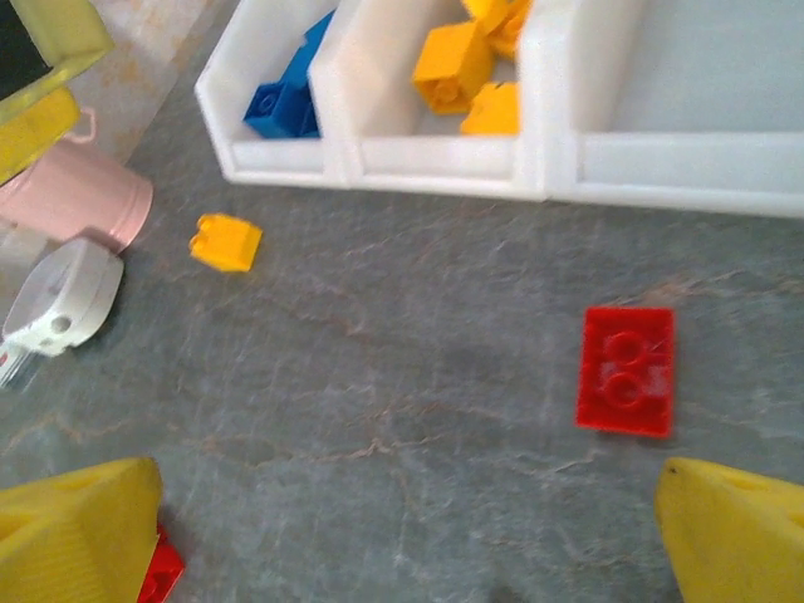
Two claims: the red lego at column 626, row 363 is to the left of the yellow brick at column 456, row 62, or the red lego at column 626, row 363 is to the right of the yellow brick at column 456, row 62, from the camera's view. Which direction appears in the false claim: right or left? Left.
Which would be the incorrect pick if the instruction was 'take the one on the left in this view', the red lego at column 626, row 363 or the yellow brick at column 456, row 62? The red lego.
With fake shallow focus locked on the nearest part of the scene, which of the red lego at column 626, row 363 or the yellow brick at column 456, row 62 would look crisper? The red lego.
